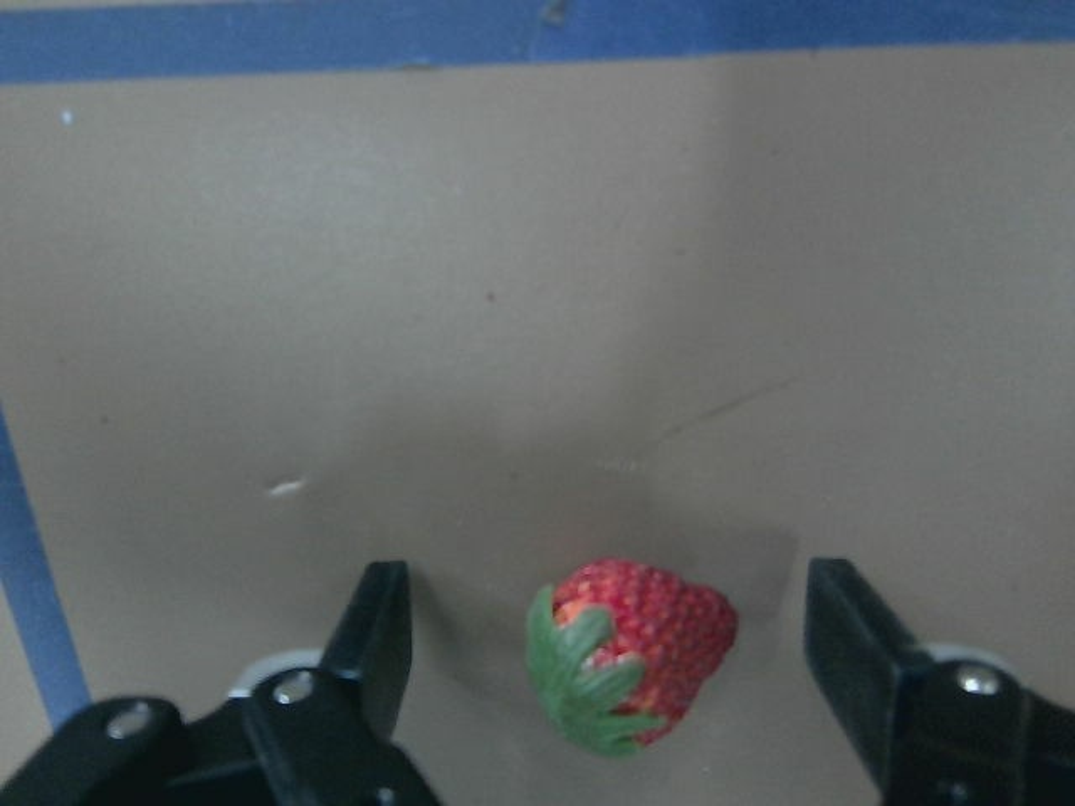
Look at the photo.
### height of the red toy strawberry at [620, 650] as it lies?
0.02 metres

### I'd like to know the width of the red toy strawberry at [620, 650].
0.03 metres

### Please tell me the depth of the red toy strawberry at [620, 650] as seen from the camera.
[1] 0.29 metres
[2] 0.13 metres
[2]

